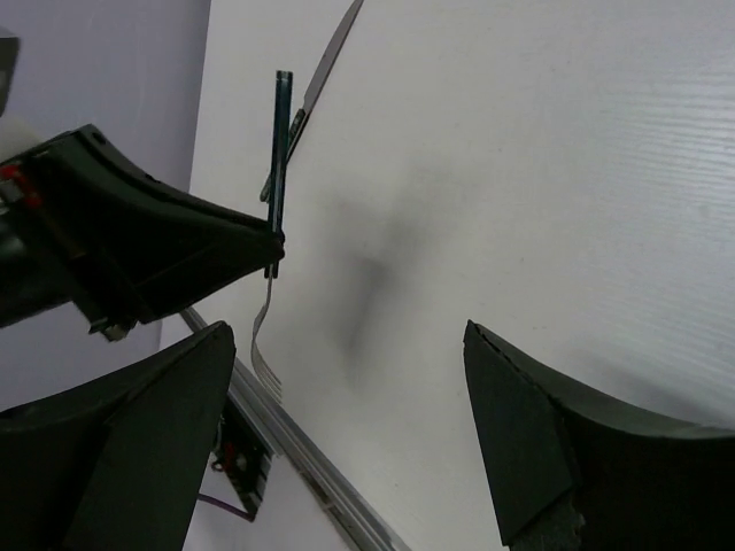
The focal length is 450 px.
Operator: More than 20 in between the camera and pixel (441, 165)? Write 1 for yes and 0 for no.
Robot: 0
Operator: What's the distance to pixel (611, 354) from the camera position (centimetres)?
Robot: Roughly 22.6 cm.
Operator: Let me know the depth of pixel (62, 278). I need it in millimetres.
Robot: Somewhere near 217 mm.
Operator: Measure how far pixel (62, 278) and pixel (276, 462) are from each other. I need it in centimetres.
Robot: Around 34.1 cm.
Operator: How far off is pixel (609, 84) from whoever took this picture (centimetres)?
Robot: Pixel (609, 84) sits about 22.7 cm away.
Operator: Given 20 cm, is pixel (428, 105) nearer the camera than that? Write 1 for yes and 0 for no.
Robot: 0
